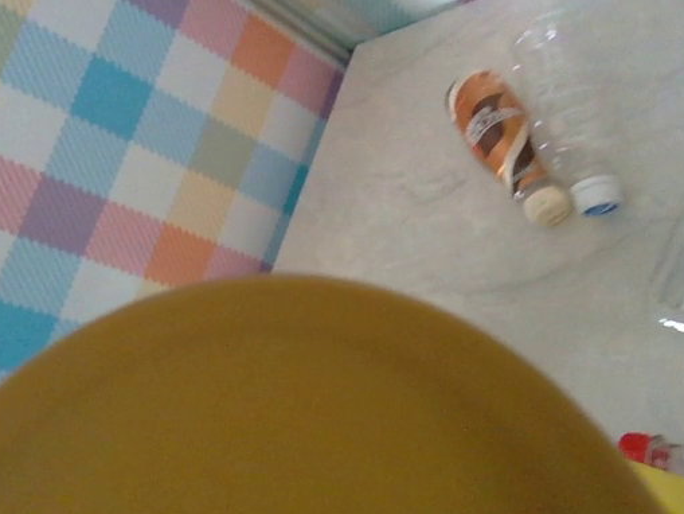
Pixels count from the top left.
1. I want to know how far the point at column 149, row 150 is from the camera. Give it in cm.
73.4 cm
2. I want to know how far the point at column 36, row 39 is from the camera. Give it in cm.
63.7 cm
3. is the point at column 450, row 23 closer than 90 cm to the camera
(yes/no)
yes
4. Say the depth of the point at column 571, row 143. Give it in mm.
409 mm
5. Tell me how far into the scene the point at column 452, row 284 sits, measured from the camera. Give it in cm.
51.2 cm
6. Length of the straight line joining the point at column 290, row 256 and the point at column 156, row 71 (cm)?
32.4 cm
